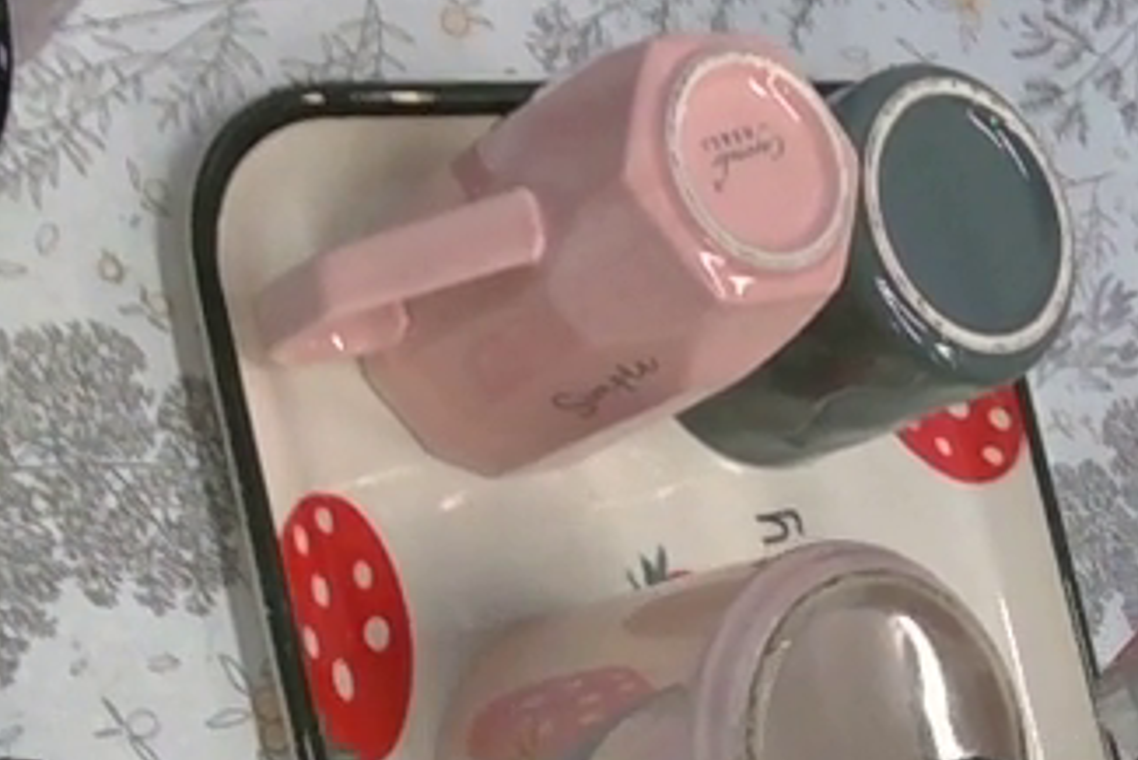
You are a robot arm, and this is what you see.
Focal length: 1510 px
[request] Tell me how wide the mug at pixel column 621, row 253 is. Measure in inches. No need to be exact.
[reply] roughly 3 in
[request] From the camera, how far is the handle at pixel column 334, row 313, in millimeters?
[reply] roughly 317 mm
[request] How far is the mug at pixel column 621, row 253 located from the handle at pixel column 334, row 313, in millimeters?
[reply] roughly 62 mm
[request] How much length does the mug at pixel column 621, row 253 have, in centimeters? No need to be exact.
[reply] roughly 12 cm
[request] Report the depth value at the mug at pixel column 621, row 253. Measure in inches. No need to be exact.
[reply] roughly 12 in
